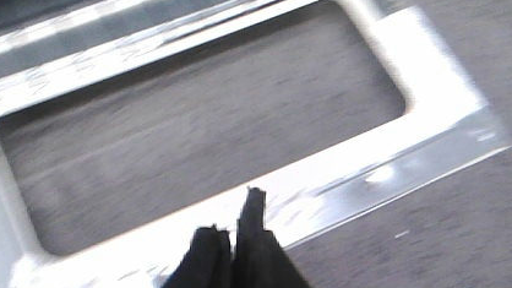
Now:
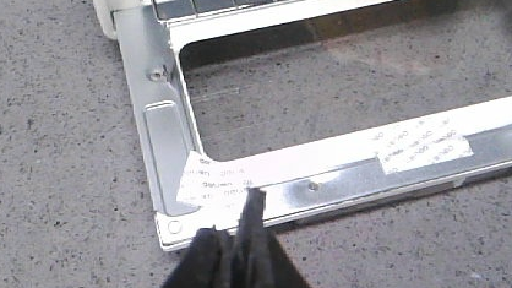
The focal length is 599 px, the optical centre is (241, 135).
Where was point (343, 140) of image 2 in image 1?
[192, 213]
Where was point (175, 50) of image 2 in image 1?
out of view
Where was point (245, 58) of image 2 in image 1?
[77, 108]
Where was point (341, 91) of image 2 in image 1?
[189, 135]
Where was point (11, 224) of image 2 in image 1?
out of view
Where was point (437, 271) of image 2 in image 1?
out of view
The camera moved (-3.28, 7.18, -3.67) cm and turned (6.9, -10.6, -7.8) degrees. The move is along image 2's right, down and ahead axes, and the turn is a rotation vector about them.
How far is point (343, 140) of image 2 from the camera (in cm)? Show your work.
Same point in image 1: (192, 213)
Lens distortion: small
With the camera's turn undone = (192, 213) rotated by (-6.9, 10.6, 7.8) degrees = (288, 288)
Disparity in y = 288 − 140 = 148 px
Pixels from centre = 288 − 135 = 153 px
Depth = (focal length × move down − pixels from centre × move ahead) ÷ disparity = (599 × 7.18 − 153 × (-3.67)) ÷ 148 = (4300.82 − (-561.51)) ÷ 148 = 4862.33 ÷ 148 = 32.9 cm
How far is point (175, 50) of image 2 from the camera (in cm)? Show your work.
Same point in image 1: out of view, so can't triangulate
Depth ≈ 36.2 cm
